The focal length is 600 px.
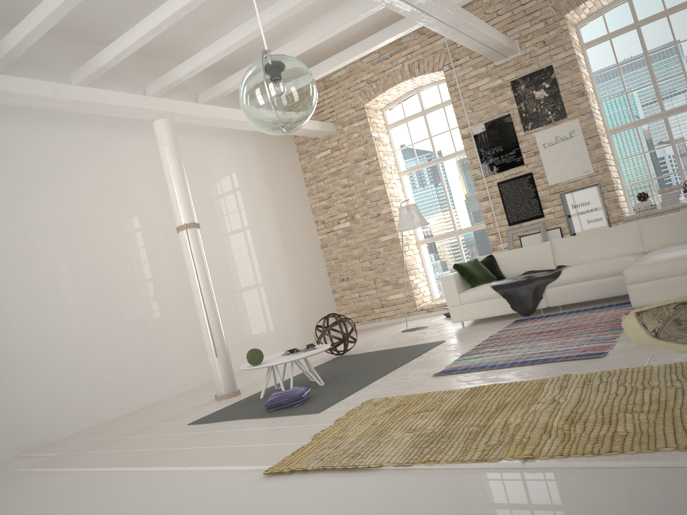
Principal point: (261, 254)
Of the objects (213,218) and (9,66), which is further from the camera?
(213,218)

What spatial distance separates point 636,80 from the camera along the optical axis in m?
8.37

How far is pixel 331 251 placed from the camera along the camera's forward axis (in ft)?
35.9

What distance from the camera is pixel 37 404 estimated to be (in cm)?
628

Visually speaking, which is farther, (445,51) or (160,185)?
(445,51)

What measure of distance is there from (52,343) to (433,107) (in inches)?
284

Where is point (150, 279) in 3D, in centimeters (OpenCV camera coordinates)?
(-144, 33, 782)

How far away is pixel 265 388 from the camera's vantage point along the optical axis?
572 cm

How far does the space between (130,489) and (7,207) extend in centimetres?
395

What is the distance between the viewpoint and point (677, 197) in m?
8.20

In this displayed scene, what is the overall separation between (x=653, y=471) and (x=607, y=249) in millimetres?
5468

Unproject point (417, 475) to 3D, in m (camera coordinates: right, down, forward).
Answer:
(0.72, 1.02, 2.75)

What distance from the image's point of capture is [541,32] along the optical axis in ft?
27.6

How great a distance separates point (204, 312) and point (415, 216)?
3276 mm

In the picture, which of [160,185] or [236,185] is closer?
[160,185]

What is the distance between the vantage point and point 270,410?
196 inches

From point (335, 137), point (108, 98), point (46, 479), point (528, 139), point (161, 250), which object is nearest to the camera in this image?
point (46, 479)

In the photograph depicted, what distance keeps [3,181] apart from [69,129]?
1.21 metres

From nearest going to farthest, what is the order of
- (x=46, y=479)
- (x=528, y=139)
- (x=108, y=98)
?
(x=46, y=479) → (x=108, y=98) → (x=528, y=139)

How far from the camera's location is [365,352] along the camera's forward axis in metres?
7.31

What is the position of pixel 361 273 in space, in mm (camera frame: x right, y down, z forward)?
(1782, 344, 10564)

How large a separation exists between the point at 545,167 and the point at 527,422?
6.46 m

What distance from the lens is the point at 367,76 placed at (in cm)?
1014
